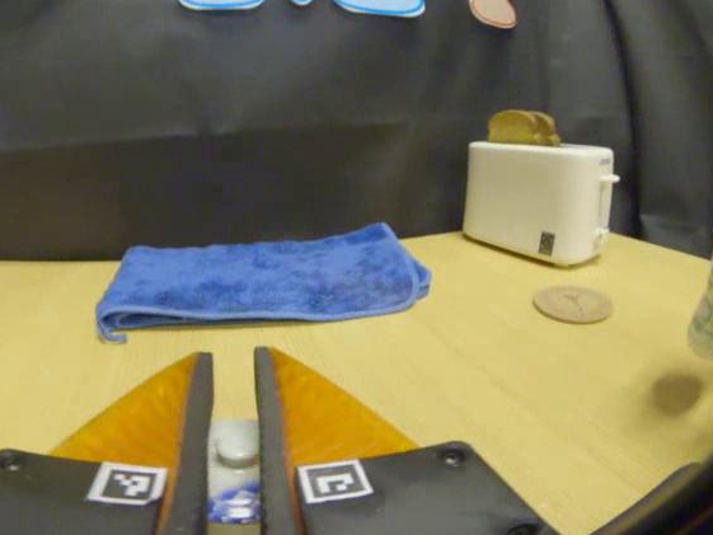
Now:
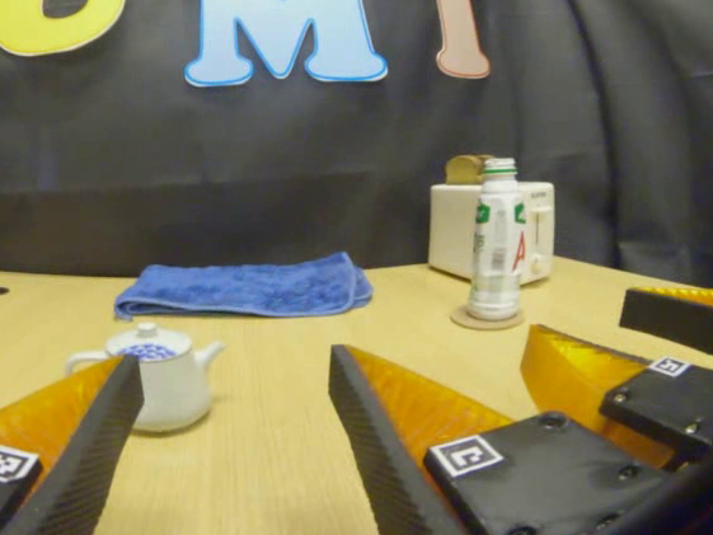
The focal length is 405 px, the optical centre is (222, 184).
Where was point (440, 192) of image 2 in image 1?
[481, 151]
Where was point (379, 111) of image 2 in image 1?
[413, 52]
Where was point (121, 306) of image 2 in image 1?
[107, 319]
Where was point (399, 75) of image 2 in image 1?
[434, 14]
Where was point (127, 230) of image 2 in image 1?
[99, 201]
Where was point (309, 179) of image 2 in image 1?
[334, 132]
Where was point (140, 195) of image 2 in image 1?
[115, 153]
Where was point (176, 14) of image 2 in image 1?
out of view
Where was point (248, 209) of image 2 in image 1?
[259, 169]
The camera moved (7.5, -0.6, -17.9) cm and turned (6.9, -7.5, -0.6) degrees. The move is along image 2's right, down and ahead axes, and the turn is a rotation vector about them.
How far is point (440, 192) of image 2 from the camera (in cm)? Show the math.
Match in image 1: (481, 151)
Lens distortion: too large to triangulate
Estimated depth ≈ 64.3 cm
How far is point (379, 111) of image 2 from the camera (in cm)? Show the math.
Match in image 1: (413, 52)
Lens distortion: too large to triangulate
Estimated depth ≈ 72.0 cm
